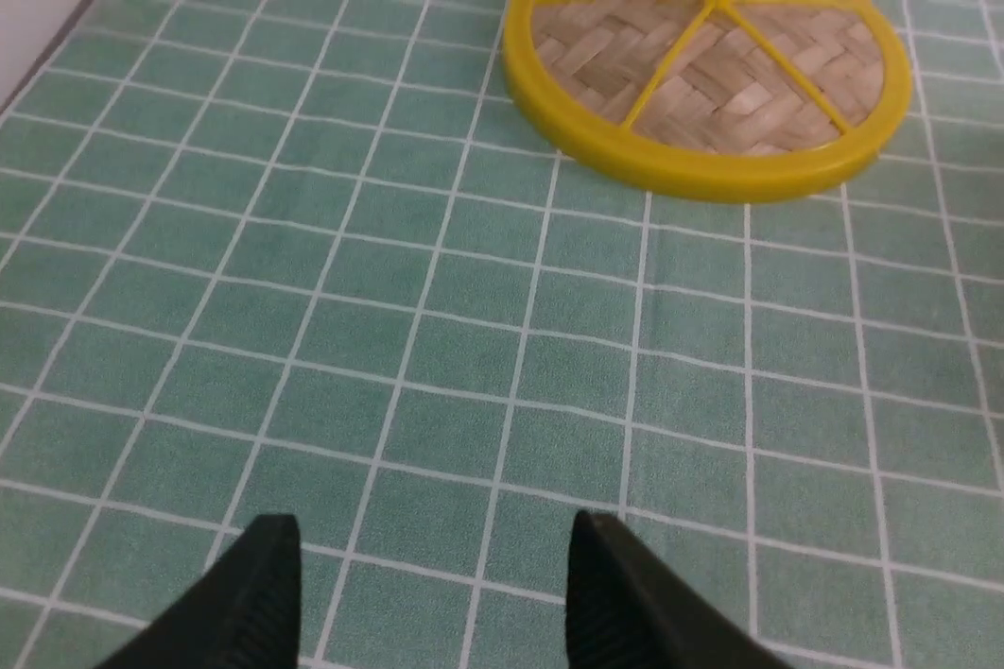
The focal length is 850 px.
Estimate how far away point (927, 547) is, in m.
0.332
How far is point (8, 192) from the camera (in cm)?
44.5
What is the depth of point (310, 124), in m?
0.481
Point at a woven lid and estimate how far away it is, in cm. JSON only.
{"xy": [766, 83], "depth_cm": 45.8}
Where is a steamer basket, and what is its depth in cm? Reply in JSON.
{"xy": [724, 100], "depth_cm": 45.4}
